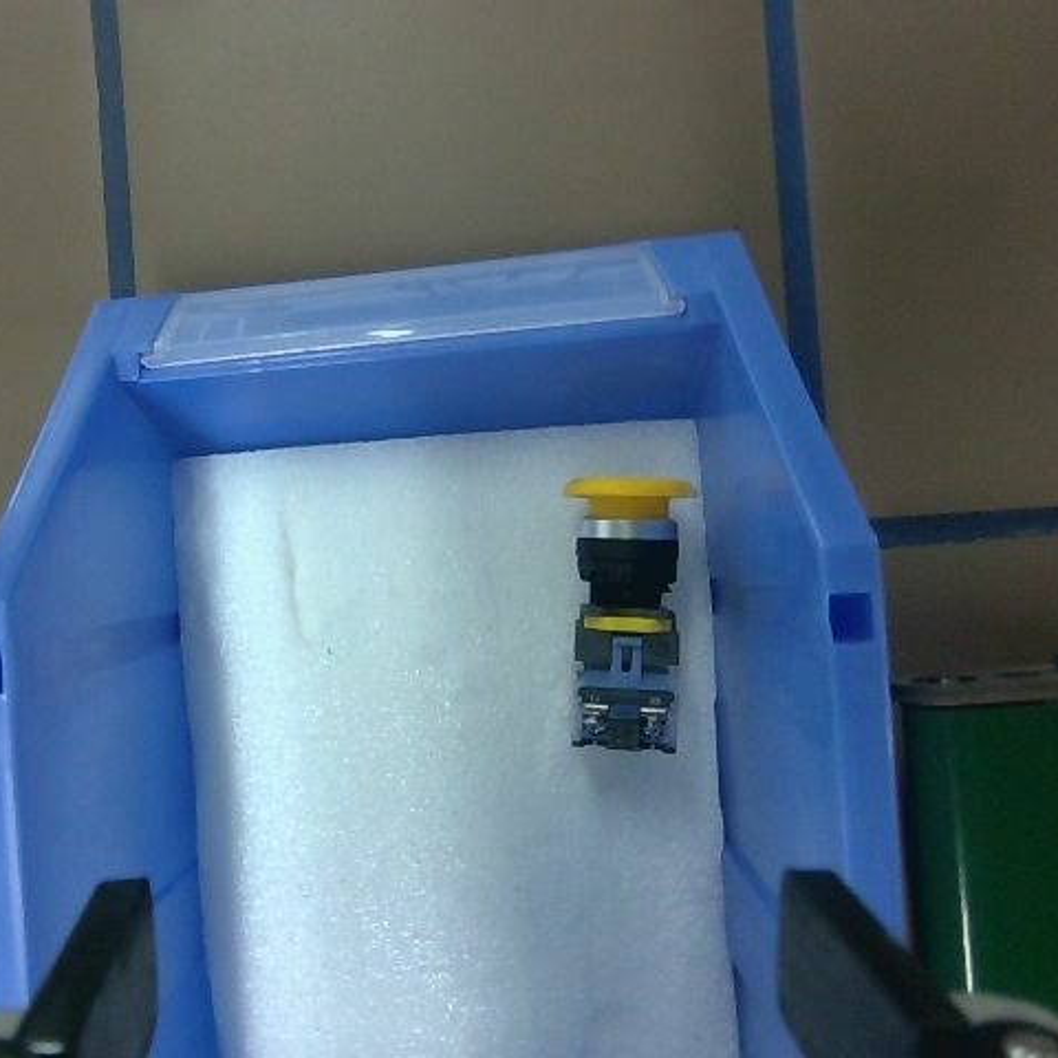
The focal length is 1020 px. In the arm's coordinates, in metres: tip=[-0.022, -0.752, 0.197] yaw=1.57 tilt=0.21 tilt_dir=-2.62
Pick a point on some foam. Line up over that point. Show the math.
Foam: at (439, 880)
Where the gripper would land: (479, 747)
Offset right in the picture ≈ -0.014 m
Offset up in the picture ≈ -0.042 m
Picture right, in the arm's axes = (cos(yaw), sin(yaw)) = (cos(1.57), sin(1.57)) = (0.001, 1.000)
Picture up, in the arm's axes = (-sin(yaw), cos(yaw)) = (-1.000, 0.001)
Move = offset right · picture right + offset up · picture up = -0.014 · (0.001, 1.000) + (-0.042) · (-1.000, 0.001) = (0.042, -0.014) m
New position = tip + move = (-0.022, -0.752) + (0.042, -0.014) = (0.020, -0.766) m
Length of the move = √(0.042² + (-0.014)²) = 0.044 m
Already lined up (within 0.02 m)? 0.044 ≥ 0.02, so no
